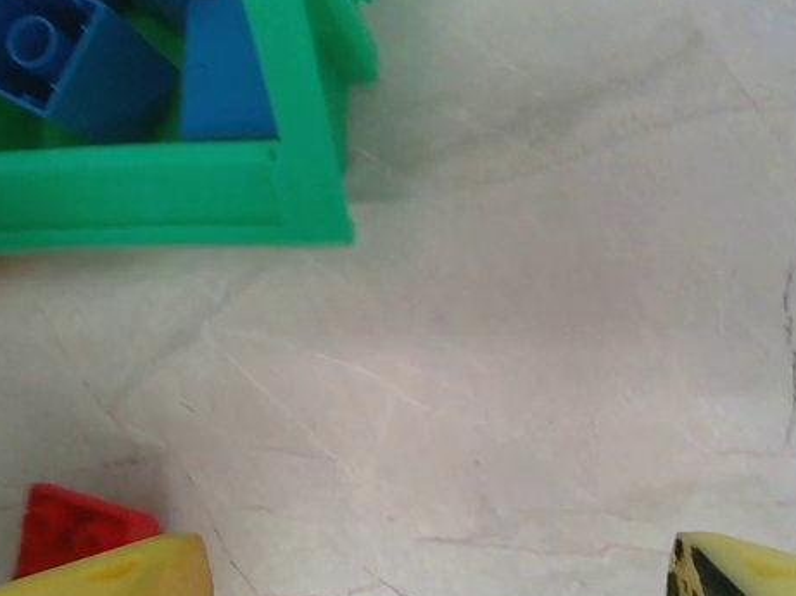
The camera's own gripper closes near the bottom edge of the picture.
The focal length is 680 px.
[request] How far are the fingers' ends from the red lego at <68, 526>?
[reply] 13.3 centimetres
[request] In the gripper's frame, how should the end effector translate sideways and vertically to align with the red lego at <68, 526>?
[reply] 9.8 centimetres left, then 5.8 centimetres down
